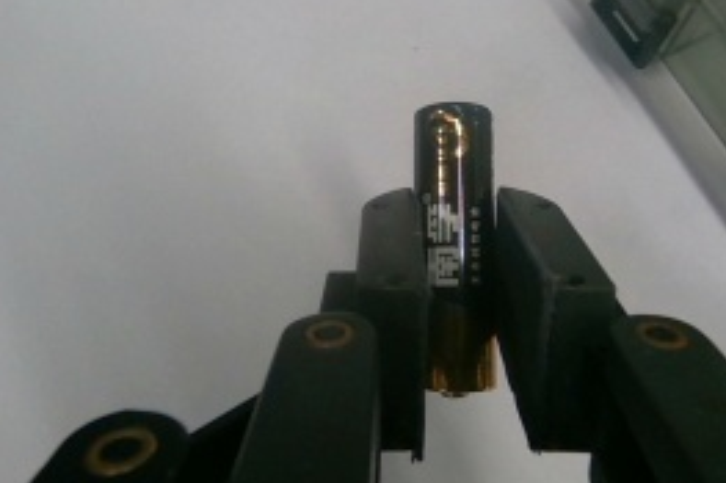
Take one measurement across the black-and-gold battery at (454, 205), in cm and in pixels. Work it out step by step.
Real size: about 4.5 cm
Edge pixels: (454, 103), (454, 396)
Size in the image = 396 - 103 = 293 px
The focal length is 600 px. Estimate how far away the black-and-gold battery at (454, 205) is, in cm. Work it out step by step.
Depth = focal length * real size / size in the image = 600 * 4.5 / 293 = 9.2 cm
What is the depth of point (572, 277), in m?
0.071
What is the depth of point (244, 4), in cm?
20.4
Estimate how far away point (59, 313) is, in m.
0.178
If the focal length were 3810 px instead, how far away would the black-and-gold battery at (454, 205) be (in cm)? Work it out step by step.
Depth = focal length * real size / size in the image = 3810 * 4.5 / 293 = 58.5 cm
